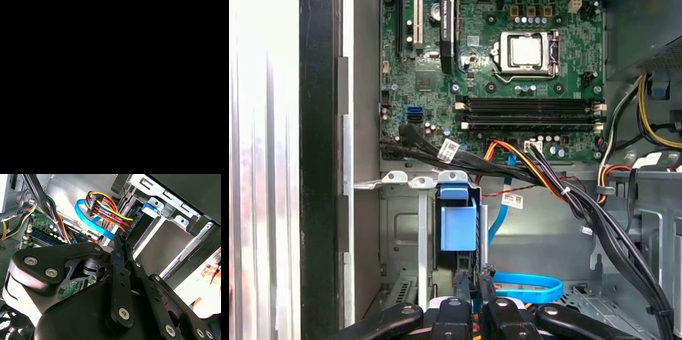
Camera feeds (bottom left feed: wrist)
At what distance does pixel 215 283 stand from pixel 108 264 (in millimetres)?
347

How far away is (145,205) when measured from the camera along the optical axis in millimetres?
140

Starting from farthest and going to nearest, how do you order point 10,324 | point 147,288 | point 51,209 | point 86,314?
point 10,324, point 51,209, point 147,288, point 86,314

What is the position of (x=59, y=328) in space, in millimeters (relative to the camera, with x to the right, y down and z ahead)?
(-20, 29, 54)

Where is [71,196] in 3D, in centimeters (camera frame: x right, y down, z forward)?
(-8.0, -12.4, 28.5)

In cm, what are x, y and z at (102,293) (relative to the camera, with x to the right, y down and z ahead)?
(-0.5, 2.2, 8.2)

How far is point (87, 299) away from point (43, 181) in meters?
0.223

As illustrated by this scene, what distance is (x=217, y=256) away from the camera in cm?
34.8

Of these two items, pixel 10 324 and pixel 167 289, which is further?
pixel 10 324

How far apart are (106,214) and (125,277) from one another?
8.0 cm

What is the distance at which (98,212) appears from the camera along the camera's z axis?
14.9cm

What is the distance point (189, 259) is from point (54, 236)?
26.1 cm

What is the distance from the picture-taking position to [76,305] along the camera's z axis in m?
0.067

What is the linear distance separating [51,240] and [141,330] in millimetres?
278

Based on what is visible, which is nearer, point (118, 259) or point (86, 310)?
point (86, 310)

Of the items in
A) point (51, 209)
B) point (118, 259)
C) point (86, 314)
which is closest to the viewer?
point (86, 314)

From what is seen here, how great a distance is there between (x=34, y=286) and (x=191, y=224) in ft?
0.499

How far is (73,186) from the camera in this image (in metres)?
0.275

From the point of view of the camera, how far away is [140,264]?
12.9cm

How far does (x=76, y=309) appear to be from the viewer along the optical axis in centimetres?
6.5

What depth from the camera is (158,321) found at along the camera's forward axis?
7.0 centimetres

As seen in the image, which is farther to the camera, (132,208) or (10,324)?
(10,324)

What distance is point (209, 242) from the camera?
0.465ft
